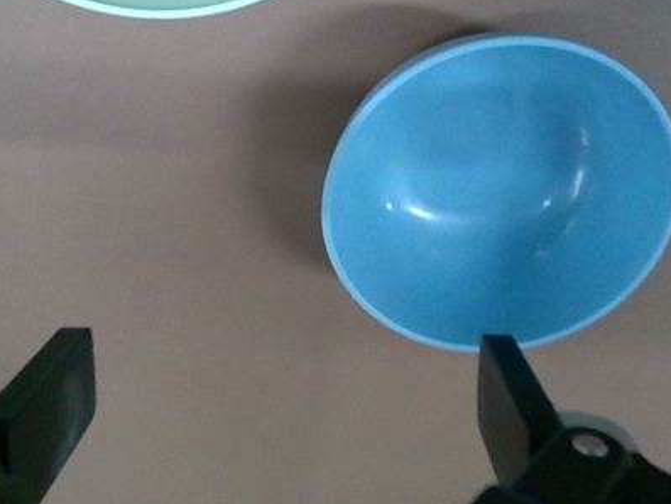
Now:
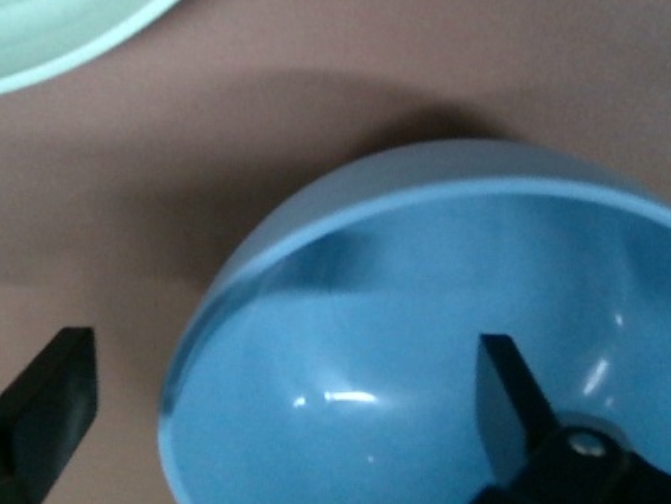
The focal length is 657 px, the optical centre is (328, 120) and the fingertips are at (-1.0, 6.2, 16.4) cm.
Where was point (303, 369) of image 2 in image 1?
[393, 189]
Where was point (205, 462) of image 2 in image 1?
[342, 236]
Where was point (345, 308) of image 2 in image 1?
[416, 153]
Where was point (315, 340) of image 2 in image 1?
[400, 171]
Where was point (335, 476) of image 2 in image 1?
[414, 261]
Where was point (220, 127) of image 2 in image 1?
[341, 42]
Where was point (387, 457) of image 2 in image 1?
[444, 253]
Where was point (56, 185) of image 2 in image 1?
[236, 80]
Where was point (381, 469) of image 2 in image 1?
[440, 260]
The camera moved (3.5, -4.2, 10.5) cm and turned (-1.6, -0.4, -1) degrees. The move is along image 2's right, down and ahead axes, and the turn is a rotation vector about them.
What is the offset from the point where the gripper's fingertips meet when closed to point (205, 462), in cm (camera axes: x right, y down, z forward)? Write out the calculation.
Same point in image 1: (342, 236)
Lens distortion: small
Corrected for the turn = (342, 236) rotated by (1.6, 0.4, 1) degrees = (345, 217)
Shift in y = 217 - 462 = -245 px
Pixels from centre = 217 - 120 = 97 px
Depth = (focal length * move down - pixels from centre * move ahead) / shift = (657 * (-4.2) - 97 * 10.5) / (-245) = (-2759.4 - 1018.5) / (-245) = -3777.9 / (-245) = 15.4 cm
Right of the camera = (x - centre x) * depth / focal length = (205 - 328) * 15.4 / 657 = -2.9 cm
Down from the camera = (y - centre y) * depth / focal length = (462 - 120) * 15.4 / 657 = 8.0 cm
From the fingertips = (right, down, depth) - fingertips = (-2.9, 8.0, 15.4) - (-1.0, 6.2, 16.4) = (-1.9, 1.8, -1.0) cm
Would the fingertips close on that exact spot? maybe
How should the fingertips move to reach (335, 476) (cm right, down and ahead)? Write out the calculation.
Same point in image 1: (414, 261)
Lens distortion: small
Corrected for the turn = (414, 261) rotated by (1.6, 0.4, 1) degrees = (416, 244)
Shift in y = 244 - 476 = -232 px
Pixels from centre = 244 - 120 = 124 px
Depth = (focal length * move down - pixels from centre * move ahead) / shift = (657 * (-4.2) - 124 * 10.5) / (-232) = (-2759.4 - 1302) / (-232) = -4061.4 / (-232) = 17.5 cm
Right of the camera = (x - centre x) * depth / focal length = (335 - 328) * 17.5 / 657 = 0.2 cm
Down from the camera = (y - centre y) * depth / focal length = (476 - 120) * 17.5 / 657 = 9.5 cm
From the fingertips = (right, down, depth) - fingertips = (0.2, 9.5, 17.5) - (-1.0, 6.2, 16.4) = (1.2, 3.3, 1.1) cm
Would the fingertips close on that exact spot? no
